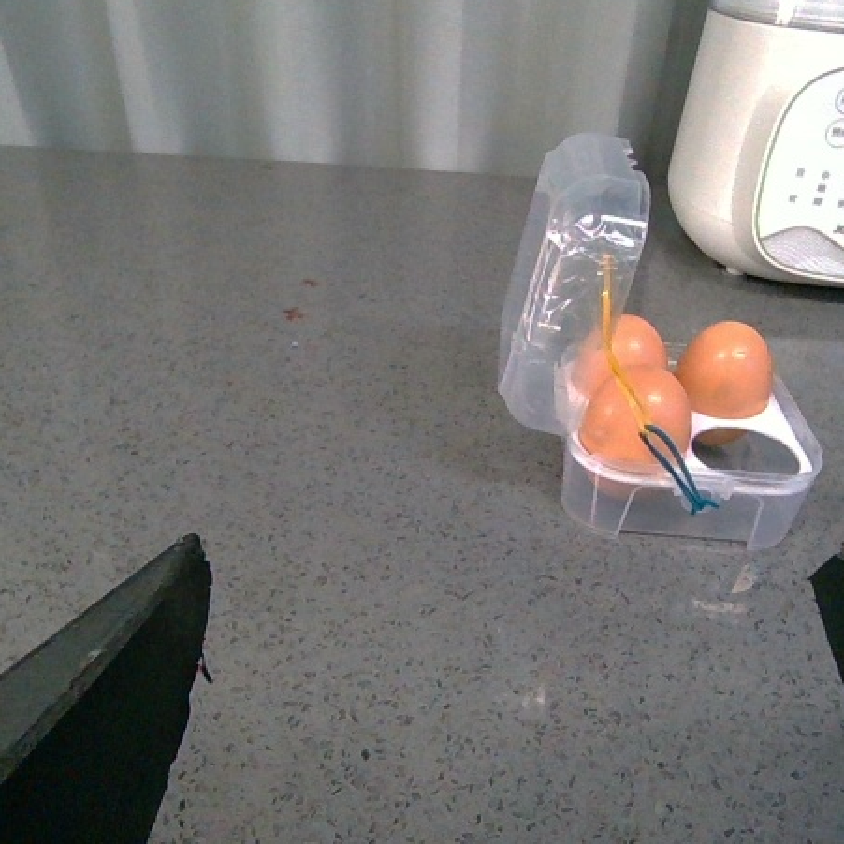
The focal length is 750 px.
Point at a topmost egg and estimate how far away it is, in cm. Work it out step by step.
Position in the image: (723, 371)
Opposite edges: (676, 369), (771, 369)
Apparent size = 771 - 676 = 95 px
Real size ≈ 3.8 cm
Distance from the camera = focal length × real size / apparent size = 750 × 3.8 / 95 = 30.0 cm
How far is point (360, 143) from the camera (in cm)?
74.5
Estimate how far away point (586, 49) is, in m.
0.684
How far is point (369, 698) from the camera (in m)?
0.227
